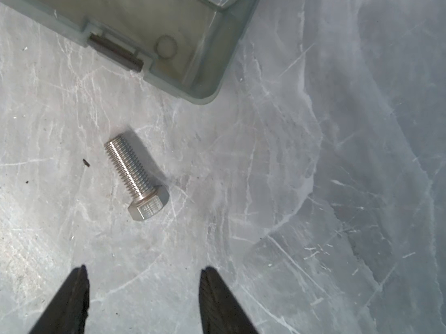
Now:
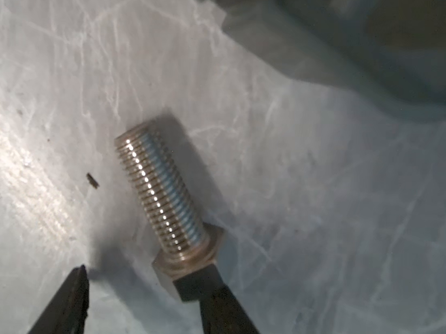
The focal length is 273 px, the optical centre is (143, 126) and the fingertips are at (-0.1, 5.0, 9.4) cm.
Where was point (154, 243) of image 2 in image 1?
[124, 195]
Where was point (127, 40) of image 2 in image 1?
[99, 87]
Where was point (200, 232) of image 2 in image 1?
[149, 186]
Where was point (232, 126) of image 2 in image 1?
[156, 125]
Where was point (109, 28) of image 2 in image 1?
[90, 82]
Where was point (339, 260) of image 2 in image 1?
[223, 192]
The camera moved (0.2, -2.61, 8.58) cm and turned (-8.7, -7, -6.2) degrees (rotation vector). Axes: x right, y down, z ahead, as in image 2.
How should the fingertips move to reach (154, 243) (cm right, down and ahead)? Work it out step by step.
Same point in image 1: (124, 195)
Lens distortion: small
With the camera's turn undone = (124, 195) rotated by (8.7, 7, 6.2) degrees = (153, 152)
Disparity in y = 152 - 243 = -91 px
Pixels from centre = 152 - 126 = 26 px
Depth = (focal length * move down - pixels from centre * move ahead) / disparity = (273 * (-2.61) - 26 * 8.58) / (-91) = (-712.53 - 223.08) / (-91) = -935.61 / (-91) = 10.3 cm
Right of the camera: about 0.4 cm
Down from the camera: about 4.1 cm
Offset = (right, down, depth) - fingertips = (0.4, 4.1, 10.3) - (-0.1, 5.0, 9.4) = (0.5, -0.9, 0.9) cm
Between the fingers? maybe
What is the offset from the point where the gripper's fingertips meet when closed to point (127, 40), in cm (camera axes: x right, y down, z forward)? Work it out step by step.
Same point in image 1: (99, 87)
Lens distortion: small, but non-square pixels can throw off triangulation
Depth by eye: about 8.8 cm
Right of the camera: about -0.5 cm
Down from the camera: about -2.6 cm
Offset = (right, down, depth) - fingertips = (-0.5, -2.6, 8.8) - (-0.1, 5.0, 9.4) = (-0.4, -7.6, -0.6) cm
Between the fingers? no
